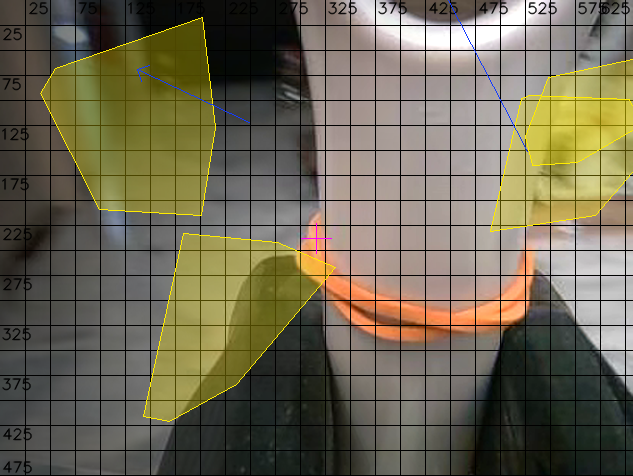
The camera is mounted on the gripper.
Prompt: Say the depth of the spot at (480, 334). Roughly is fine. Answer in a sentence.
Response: It's 7 cm away.

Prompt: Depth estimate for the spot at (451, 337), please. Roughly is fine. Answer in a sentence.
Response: The camera is 6 cm from the spot at (451, 337).

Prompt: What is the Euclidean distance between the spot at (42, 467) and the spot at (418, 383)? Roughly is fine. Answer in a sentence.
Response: It comes to 120 cm.

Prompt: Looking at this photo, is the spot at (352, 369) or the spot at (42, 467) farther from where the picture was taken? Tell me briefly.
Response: Farther: the spot at (42, 467)

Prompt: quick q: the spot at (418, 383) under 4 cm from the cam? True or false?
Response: False.

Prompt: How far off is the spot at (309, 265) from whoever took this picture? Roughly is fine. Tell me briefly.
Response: Close to 7 cm.

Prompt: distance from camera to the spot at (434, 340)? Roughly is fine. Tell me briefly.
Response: Somewhere near 6 cm.

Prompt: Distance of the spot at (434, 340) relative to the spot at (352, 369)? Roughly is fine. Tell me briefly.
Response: Straight line: 1 cm.

